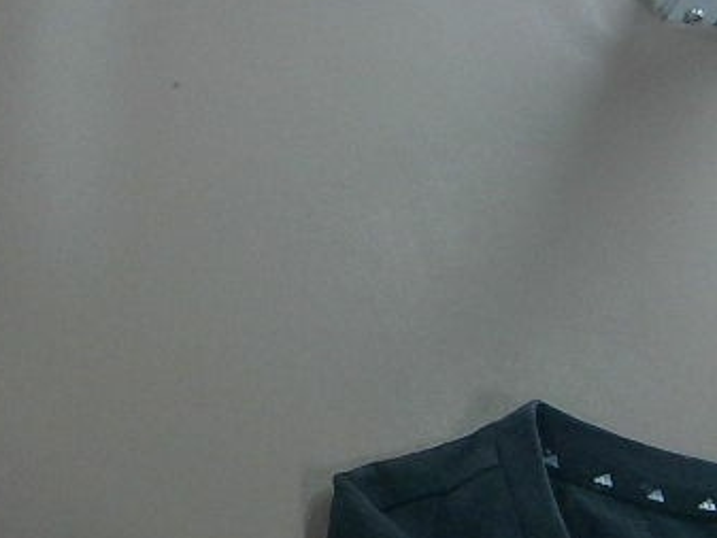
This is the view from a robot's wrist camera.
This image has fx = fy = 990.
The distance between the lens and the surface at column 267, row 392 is 358 mm.
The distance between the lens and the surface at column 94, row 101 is 409 mm.
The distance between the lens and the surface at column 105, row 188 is 387 mm.
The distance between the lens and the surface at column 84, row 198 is 381 mm.
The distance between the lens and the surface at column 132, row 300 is 363 mm.
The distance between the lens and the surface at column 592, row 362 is 405 mm.
